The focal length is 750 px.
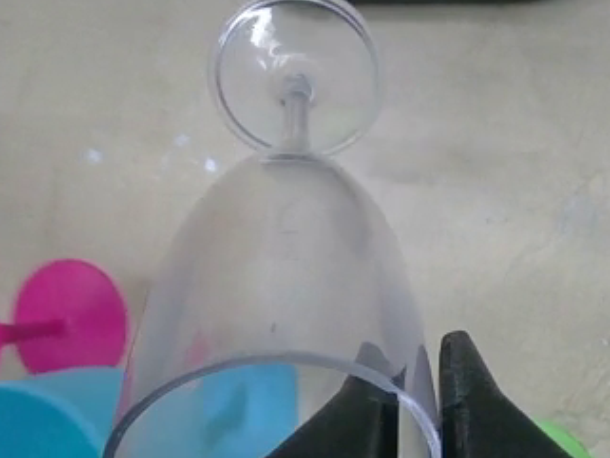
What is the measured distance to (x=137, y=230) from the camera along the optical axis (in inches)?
16.92

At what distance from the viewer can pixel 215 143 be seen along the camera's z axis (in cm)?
41.5

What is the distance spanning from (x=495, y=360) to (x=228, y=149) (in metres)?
0.18

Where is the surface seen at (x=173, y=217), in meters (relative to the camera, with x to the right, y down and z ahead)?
(-0.069, -0.006, 0.422)

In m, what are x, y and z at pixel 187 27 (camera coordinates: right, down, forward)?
(-0.062, -0.108, 0.424)

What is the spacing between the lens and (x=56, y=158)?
1.475 feet

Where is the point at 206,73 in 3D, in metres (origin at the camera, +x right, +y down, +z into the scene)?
(-0.051, -0.083, 0.419)

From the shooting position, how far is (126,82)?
436mm

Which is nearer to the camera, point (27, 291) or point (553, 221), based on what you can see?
point (553, 221)

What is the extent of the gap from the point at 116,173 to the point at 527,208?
226 millimetres

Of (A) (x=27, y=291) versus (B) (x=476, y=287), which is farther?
(A) (x=27, y=291)

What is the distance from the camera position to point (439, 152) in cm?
37.2

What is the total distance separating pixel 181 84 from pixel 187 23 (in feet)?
0.11

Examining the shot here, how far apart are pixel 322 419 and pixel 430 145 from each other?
0.29 meters

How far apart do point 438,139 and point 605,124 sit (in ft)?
0.27

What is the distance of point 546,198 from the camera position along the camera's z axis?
1.154ft

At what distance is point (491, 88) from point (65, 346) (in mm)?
268

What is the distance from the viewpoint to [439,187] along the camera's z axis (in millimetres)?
371

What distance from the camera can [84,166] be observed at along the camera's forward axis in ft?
1.45

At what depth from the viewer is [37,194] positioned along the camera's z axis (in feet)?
1.49
